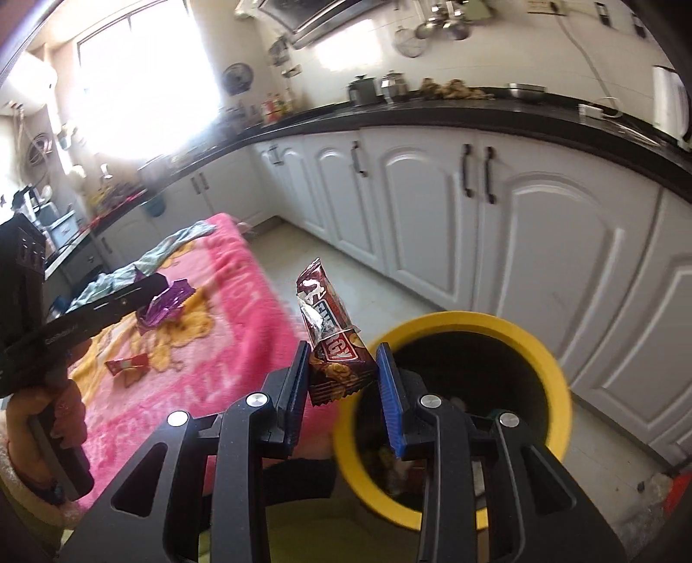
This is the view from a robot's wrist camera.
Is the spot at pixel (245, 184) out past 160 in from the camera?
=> no
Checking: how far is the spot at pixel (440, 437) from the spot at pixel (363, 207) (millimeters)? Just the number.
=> 951
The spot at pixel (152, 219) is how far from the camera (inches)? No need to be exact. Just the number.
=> 55
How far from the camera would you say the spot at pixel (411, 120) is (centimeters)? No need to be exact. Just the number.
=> 53
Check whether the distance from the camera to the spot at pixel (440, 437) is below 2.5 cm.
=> no
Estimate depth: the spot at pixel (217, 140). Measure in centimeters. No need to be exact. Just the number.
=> 182
